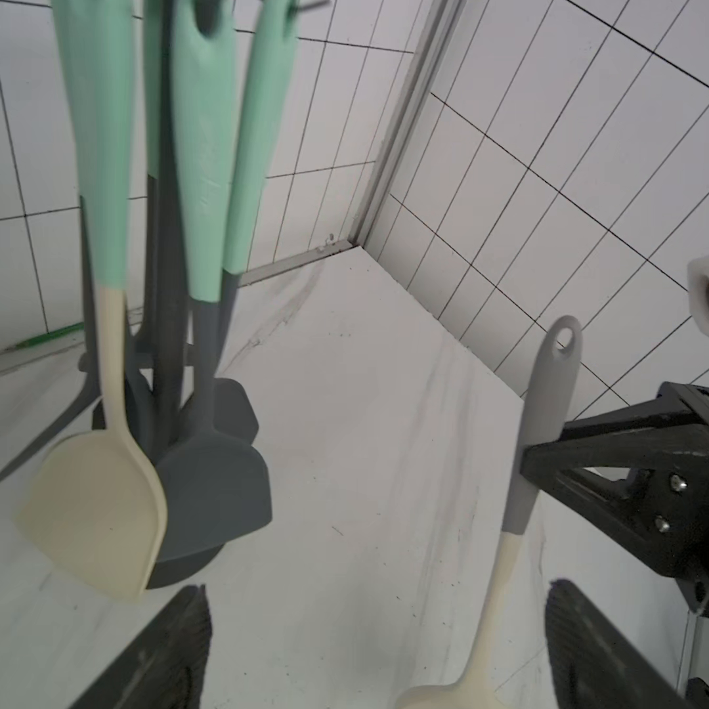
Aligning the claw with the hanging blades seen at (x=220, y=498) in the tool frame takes 4.0 in to the left and 5.3 in down.
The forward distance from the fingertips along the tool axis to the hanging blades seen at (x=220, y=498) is 6.5 in.
